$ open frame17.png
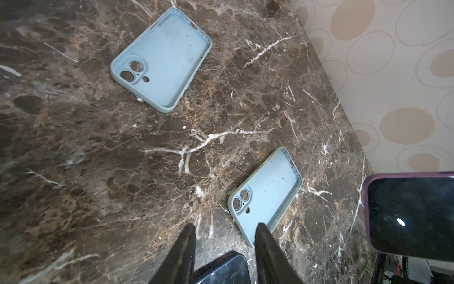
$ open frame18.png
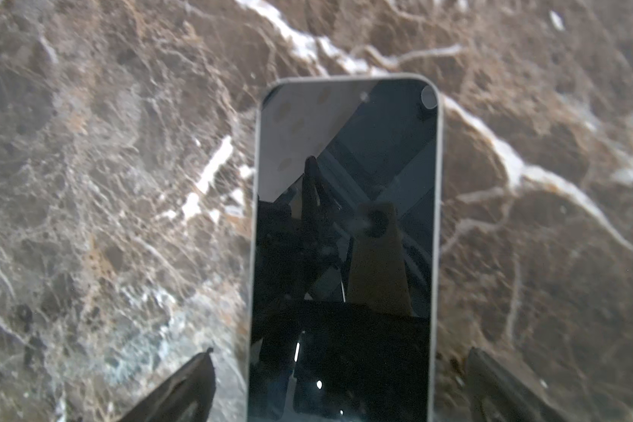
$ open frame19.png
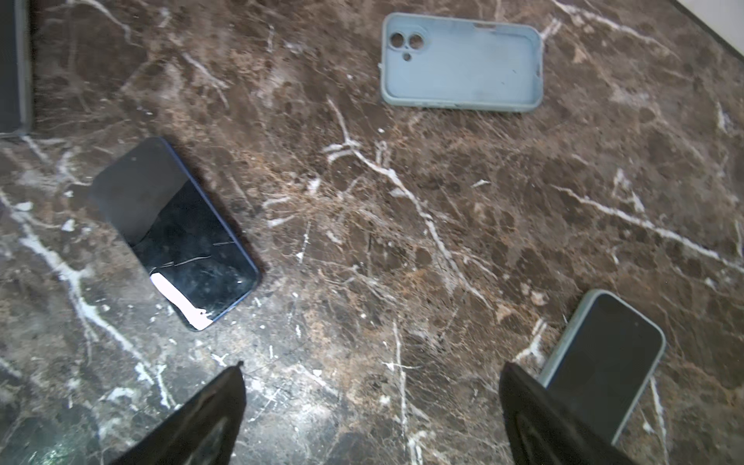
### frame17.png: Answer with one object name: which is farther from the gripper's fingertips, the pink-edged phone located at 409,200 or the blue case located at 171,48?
The blue case

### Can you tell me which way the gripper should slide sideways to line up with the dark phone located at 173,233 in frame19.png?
Left

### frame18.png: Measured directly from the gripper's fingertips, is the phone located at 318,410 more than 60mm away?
No

